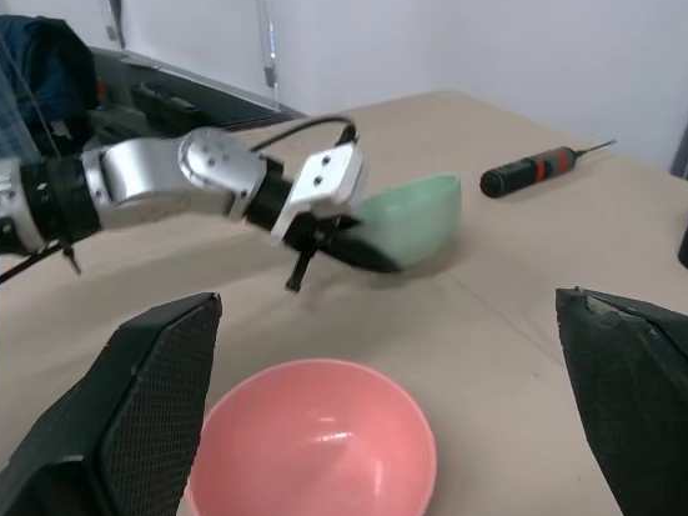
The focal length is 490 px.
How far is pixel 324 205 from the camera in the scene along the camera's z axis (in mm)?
352

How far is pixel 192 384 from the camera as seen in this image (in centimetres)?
8.5

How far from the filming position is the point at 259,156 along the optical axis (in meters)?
0.385

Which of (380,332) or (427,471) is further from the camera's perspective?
(380,332)

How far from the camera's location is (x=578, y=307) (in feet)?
0.303

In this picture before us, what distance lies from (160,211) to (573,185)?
1.643 ft

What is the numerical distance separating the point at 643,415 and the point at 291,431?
27.3 centimetres

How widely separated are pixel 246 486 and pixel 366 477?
7.2cm

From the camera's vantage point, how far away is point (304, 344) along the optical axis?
39.3 centimetres

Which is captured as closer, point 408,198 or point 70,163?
point 70,163

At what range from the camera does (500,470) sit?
302 millimetres

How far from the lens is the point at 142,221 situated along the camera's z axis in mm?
353

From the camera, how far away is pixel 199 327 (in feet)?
0.291

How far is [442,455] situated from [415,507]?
0.216 feet

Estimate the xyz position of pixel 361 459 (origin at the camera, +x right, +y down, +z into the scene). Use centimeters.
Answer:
(1.1, 12.7, 31.2)

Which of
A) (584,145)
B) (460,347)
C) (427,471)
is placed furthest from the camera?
(584,145)

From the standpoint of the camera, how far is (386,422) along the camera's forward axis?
309mm

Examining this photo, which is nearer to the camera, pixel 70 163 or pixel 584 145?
pixel 70 163

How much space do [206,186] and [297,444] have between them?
188 millimetres

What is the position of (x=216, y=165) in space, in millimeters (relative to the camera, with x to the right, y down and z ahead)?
(-93, -67, 358)

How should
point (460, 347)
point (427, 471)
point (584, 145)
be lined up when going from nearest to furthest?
point (427, 471), point (460, 347), point (584, 145)

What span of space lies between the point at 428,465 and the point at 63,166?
0.987ft

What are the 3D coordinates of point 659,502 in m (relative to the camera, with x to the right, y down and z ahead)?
(0.044, 0.034, 0.069)
